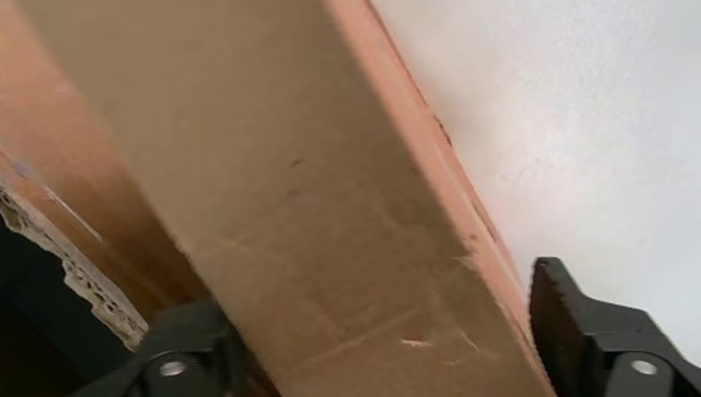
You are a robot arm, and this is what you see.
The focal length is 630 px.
how far away is the spot at pixel x=593, y=133 from the camera in this shot
I need it in centimetres. Just the number. 36.0
The spot at pixel x=491, y=390 and the spot at pixel x=620, y=96: which of them is farther from the lens? spot at pixel x=620, y=96
Which one is closer to the lens, the spot at pixel x=667, y=286 or the spot at pixel x=494, y=368, in this image? spot at pixel x=494, y=368
quick q: the spot at pixel x=319, y=74 under 7.3cm from the cam? no
More than 6.5cm between the camera and the spot at pixel x=199, y=168? yes
Let me check the distance from the spot at pixel x=199, y=168 to the spot at pixel x=319, y=74. I need it in centimetres. Just the number. 3.0
